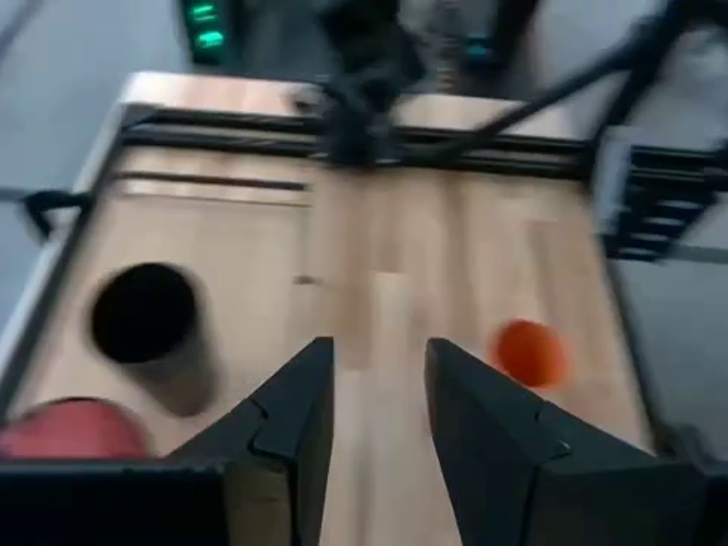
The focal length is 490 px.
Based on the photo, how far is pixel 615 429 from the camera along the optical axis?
0.583 m

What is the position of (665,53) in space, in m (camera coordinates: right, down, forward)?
(0.365, -0.266, 0.609)

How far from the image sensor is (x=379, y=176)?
782 millimetres

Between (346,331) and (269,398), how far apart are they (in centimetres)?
55.1

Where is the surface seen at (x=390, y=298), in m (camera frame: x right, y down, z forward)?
(0.034, 0.033, 0.658)

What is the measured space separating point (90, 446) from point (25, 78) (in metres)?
2.608

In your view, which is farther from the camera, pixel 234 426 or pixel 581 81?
pixel 581 81

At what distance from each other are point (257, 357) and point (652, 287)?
5.877 ft

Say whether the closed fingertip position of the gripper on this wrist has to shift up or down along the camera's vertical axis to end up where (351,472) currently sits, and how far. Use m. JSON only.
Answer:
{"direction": "down", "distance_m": 0.196}

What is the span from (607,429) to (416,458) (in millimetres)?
232

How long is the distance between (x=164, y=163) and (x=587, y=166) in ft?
2.189

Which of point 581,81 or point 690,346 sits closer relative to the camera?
point 581,81

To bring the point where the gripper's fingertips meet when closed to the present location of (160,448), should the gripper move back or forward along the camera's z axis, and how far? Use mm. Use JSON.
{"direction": "forward", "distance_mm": 275}

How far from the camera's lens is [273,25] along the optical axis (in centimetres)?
222.2

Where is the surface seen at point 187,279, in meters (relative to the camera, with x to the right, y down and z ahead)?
(-0.120, 0.005, 0.327)

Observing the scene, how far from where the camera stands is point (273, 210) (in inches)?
28.48

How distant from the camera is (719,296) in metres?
1.906

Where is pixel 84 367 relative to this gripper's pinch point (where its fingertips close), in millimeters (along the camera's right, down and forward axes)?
(-251, 63, 308)

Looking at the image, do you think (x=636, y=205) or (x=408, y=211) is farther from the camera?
(x=636, y=205)

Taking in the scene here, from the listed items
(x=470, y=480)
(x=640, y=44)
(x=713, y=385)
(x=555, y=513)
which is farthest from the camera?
(x=713, y=385)

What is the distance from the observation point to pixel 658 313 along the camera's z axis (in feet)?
6.020

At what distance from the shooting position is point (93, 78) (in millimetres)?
2226

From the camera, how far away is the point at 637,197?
0.839 meters

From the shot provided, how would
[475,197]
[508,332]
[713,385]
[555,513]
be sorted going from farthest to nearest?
[713,385] → [475,197] → [508,332] → [555,513]

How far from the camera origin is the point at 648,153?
2.709 ft

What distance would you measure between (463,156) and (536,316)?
29.0 cm

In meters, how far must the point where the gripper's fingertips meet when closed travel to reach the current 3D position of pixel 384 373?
0.498
